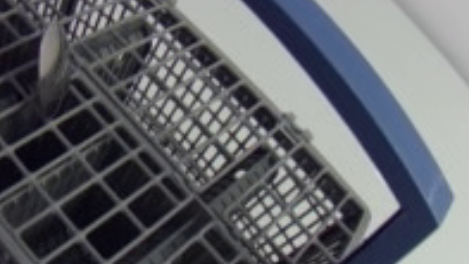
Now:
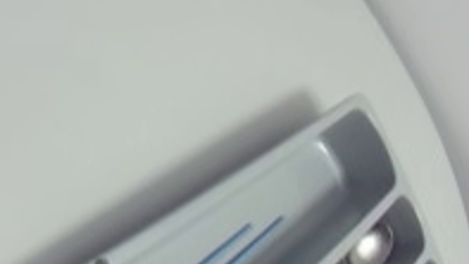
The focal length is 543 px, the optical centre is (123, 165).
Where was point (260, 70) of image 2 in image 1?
out of view
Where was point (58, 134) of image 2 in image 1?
out of view
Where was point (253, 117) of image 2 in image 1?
out of view
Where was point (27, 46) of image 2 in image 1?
out of view
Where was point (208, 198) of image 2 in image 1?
out of view
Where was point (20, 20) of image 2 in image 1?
out of view
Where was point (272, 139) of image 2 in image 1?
out of view
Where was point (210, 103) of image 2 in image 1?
out of view
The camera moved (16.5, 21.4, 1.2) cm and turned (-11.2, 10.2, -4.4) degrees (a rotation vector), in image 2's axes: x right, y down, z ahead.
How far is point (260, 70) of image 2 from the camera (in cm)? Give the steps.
In image 1: out of view, so can't triangulate
Depth ≈ 45.9 cm
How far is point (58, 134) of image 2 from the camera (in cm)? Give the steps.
In image 1: out of view, so can't triangulate
Depth ≈ 34.5 cm
